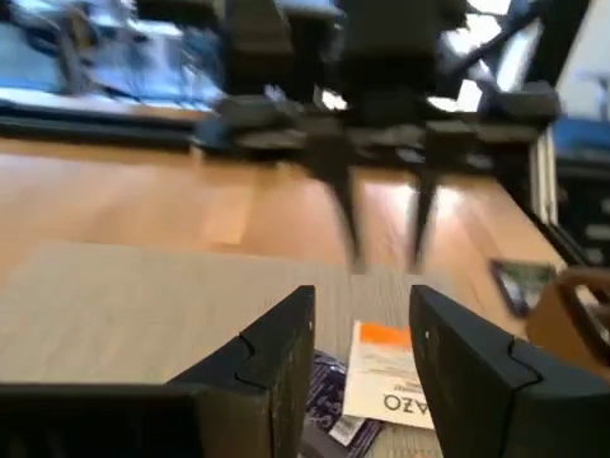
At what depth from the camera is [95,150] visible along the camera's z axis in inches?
20.16

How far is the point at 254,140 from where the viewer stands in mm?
252

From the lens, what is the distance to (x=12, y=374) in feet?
0.830

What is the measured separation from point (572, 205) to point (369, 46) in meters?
0.486

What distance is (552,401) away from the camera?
50 mm

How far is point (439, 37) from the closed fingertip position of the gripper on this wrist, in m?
0.173

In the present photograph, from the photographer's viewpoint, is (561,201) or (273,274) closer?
(273,274)

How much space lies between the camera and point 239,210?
0.429m

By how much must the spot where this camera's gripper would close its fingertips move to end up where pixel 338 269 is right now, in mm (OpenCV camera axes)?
(14, 15, 253)

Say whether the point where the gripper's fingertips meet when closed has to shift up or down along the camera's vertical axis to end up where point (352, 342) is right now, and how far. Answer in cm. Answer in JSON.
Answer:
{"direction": "down", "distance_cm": 6.1}

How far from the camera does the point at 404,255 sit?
1.273ft

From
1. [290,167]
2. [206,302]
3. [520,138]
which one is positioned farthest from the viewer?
[290,167]

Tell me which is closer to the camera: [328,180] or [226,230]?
[328,180]

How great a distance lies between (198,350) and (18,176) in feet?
1.034

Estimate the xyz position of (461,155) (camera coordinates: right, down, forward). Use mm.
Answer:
(91, -42, 234)

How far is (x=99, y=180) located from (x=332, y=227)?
25.8 cm

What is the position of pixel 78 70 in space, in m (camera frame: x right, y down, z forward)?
(-0.931, -0.651, 1.739)

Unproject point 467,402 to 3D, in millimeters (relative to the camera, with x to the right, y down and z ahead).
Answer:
(29, 32, 72)

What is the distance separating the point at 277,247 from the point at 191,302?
0.321ft

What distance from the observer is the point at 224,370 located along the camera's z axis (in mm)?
62

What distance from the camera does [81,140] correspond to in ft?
1.726

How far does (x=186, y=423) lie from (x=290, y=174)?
478 mm

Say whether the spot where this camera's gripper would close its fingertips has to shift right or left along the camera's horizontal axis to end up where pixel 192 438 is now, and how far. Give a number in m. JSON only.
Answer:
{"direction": "left", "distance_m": 0.026}

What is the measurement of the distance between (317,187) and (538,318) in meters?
0.271

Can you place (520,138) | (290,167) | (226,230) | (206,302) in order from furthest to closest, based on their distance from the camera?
1. (290,167)
2. (226,230)
3. (206,302)
4. (520,138)

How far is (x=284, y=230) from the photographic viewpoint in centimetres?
40.5

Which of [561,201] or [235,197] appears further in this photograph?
[561,201]
